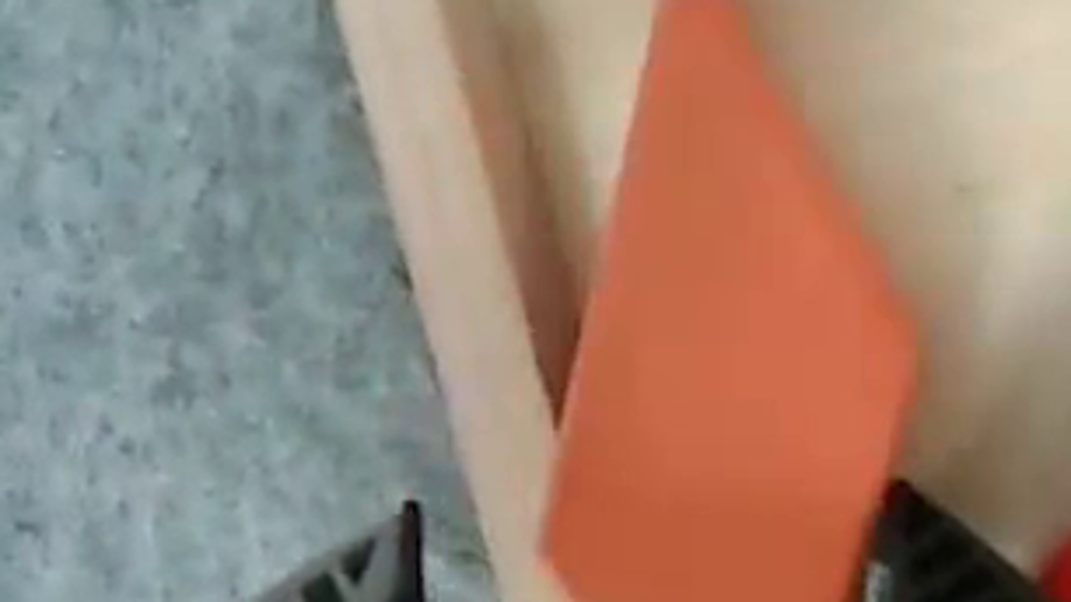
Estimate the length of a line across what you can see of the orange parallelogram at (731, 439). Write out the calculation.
Physical size ~ 2.9 cm
Endpoints: (559, 422), (897, 456)
Size in pixels = sqrt((897 - 559)**2 + (456 - 422)**2) = 340 px
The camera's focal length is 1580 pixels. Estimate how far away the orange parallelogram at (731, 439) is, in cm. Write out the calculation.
Distance = focal length * physical size / size in pixels = 1580 * 2.9 / 340 = 13.5 cm
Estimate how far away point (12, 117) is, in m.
0.18
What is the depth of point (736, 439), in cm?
13.0
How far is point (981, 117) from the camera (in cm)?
12.8
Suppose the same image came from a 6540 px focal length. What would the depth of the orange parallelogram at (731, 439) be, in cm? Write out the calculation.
Distance = focal length * physical size / size in pixels = 6540 * 2.9 / 340 = 55.8 cm
